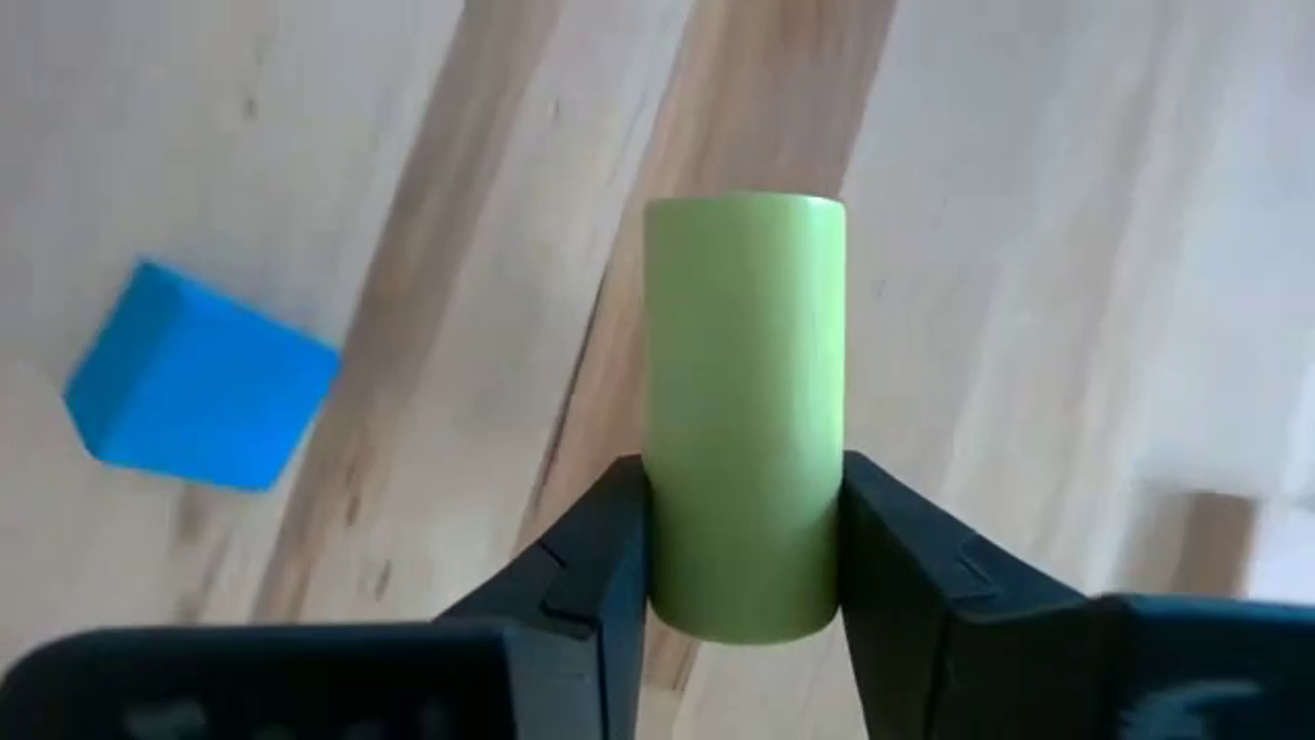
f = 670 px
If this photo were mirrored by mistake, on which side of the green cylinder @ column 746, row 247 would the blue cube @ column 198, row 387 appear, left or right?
Right
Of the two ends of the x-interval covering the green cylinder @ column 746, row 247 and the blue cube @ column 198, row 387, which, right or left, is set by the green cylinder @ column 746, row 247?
Right
